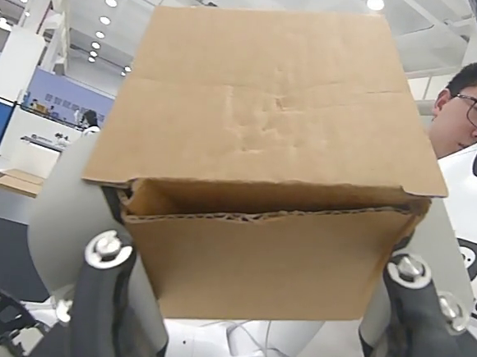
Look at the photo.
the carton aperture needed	8.6cm.
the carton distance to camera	9.6cm.
